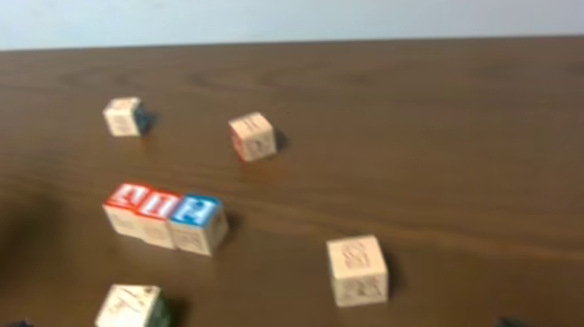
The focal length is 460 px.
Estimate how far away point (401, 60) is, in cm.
52.4
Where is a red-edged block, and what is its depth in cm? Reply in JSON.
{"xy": [124, 201], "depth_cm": 35.0}
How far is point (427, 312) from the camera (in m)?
0.273
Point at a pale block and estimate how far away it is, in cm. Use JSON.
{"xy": [133, 322], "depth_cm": 26.3}
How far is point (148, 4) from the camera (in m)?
0.679
